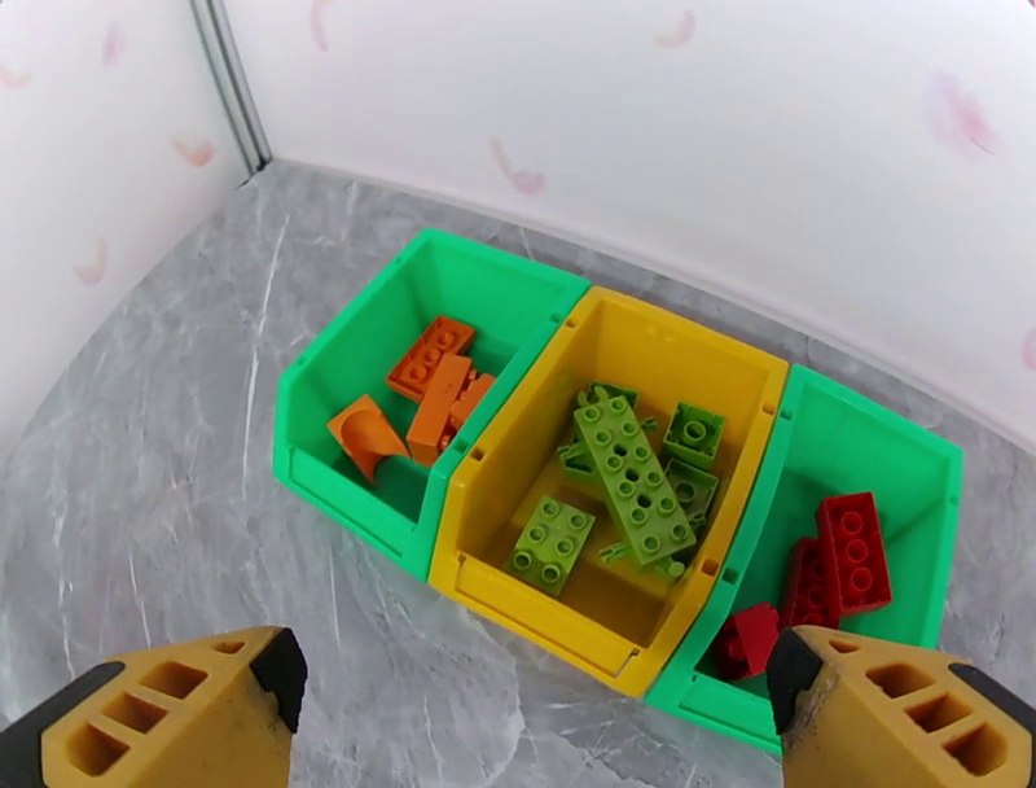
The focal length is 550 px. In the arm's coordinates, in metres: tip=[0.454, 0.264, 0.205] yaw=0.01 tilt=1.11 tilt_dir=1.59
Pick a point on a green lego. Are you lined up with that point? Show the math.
Green lego: at (552, 539)
Where the gripper would land if it went straight down: (551, 711)
Error right in the picture ~ 0.002 m
Error up in the picture ~ 0.090 m
Picture right, in the arm's axes = (cos(yaw), sin(yaw)) = (cos(0.01), sin(0.01)) = (1.000, 0.010)
Picture up, in the arm's axes = (-sin(yaw), cos(yaw)) = (-0.010, 1.000)
Move = error right * picture right + error up * picture up = 0.002 * (1.000, 0.010) + 0.090 * (-0.010, 1.000) = (0.001, 0.090) m
New position = tip + move = (0.454, 0.264) + (0.001, 0.090) = (0.455, 0.354) m
Length of the move = sqrt(0.001**2 + 0.090**2) = 0.090 m
Lined up (within 0.02 m)? 0.090 >= 0.02, so no
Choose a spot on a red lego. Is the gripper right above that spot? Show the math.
Red lego: at (847, 519)
Where the gripper would land if it went straight down: (551, 711)
Error right in the picture ~ 0.162 m
Error up in the picture ~ 0.078 m
Picture right, in the arm's axes = (cos(yaw), sin(yaw)) = (cos(0.01), sin(0.01)) = (1.000, 0.010)
Picture up, in the arm's axes = (-sin(yaw), cos(yaw)) = (-0.010, 1.000)
Move = error right * picture right + error up * picture up = 0.162 * (1.000, 0.010) + 0.078 * (-0.010, 1.000) = (0.161, 0.080) m
New position = tip + move = (0.454, 0.264) + (0.161, 0.080) = (0.615, 0.344) m
Length of the move = sqrt(0.161**2 + 0.080**2) = 0.180 m
Lined up (within 0.02 m)? 0.180 >= 0.02, so no
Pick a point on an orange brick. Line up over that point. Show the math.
Orange brick: at (447, 335)
Where the gripper would land if it went straight down: (551, 711)
Error right in the picture ~ -0.066 m
Error up in the picture ~ 0.241 m
Picture right, in the arm's axes = (cos(yaw), sin(yaw)) = (cos(0.01), sin(0.01)) = (1.000, 0.010)
Picture up, in the arm's axes = (-sin(yaw), cos(yaw)) = (-0.010, 1.000)
Move = error right * picture right + error up * picture up = -0.066 * (1.000, 0.010) + 0.241 * (-0.010, 1.000) = (-0.068, 0.240) m
New position = tip + move = (0.454, 0.264) + (-0.068, 0.240) = (0.386, 0.504) m
Length of the move = sqrt((-0.068)**2 + 0.240**2) = 0.249 m
Lined up before moving (within 0.02 m)? 0.249 >= 0.02, so no
